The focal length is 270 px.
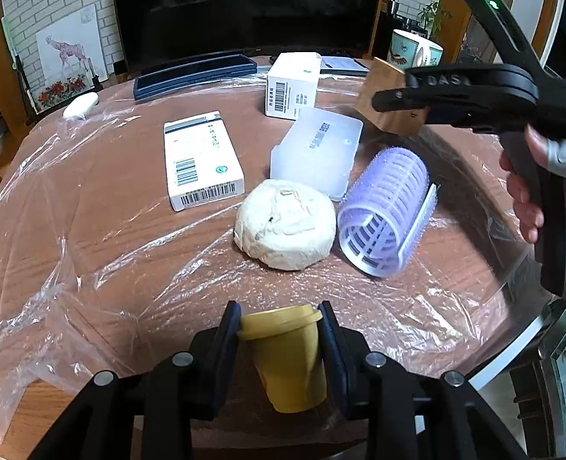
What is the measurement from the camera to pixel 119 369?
105mm

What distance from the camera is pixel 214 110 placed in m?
0.245

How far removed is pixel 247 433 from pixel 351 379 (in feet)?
0.220

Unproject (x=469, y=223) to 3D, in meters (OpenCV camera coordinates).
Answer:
(0.153, -0.008, 0.181)

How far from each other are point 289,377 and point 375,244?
80 mm

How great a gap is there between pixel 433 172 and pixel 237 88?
0.228 m

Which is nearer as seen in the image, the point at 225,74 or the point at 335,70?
the point at 225,74

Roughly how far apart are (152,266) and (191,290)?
30mm

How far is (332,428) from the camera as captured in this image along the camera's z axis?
99mm

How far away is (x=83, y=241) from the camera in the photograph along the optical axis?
0.487 feet

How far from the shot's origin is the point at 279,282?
0.144 meters

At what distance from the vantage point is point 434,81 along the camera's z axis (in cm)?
12.9

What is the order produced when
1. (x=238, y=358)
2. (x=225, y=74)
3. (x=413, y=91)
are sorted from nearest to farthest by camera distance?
(x=238, y=358), (x=413, y=91), (x=225, y=74)

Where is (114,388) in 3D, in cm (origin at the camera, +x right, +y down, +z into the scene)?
(-4.8, 4.4, 5.5)

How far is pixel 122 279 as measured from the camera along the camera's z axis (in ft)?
0.446

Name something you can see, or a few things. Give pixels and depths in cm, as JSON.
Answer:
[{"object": "crumpled white paper wad", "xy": [285, 231], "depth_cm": 13.3}, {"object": "frosted plastic case", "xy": [319, 150], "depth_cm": 17.5}, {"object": "purple hair roller", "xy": [387, 211], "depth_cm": 12.6}, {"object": "little yellow cup", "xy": [287, 356], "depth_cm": 9.0}, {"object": "round wooden table", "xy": [107, 233], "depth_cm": 15.4}]

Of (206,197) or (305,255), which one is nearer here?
(305,255)

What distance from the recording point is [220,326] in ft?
0.305
